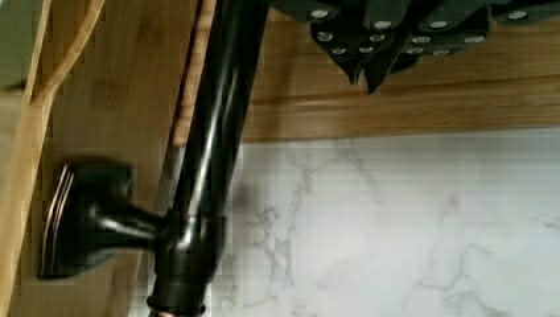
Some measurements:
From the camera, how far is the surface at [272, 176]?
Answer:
about 254 mm
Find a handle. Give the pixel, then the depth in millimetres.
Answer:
[218, 132], 167 mm
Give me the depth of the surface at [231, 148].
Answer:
about 169 mm
